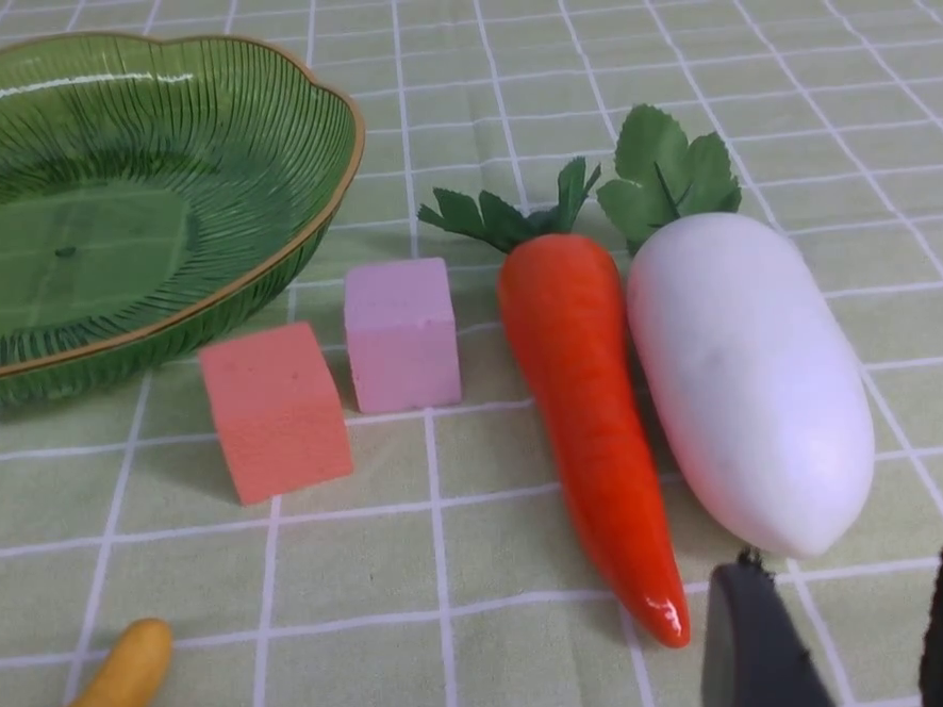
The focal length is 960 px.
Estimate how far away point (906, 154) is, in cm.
45.3
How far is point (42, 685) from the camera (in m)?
0.266
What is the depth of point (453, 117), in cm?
49.7
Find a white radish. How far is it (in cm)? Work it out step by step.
Location: (738, 336)
Opposite edges: (659, 417), (852, 352)
Span in the image = √((852 − 659)² + (417 − 352)²) = 204 px
Actual span ≈ 6.0 cm
Distance = focal length × actual span ÷ span in the image = 960 × 6.0 ÷ 204 = 28.2 cm
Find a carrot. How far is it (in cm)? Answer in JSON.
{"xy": [559, 291], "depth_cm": 32.7}
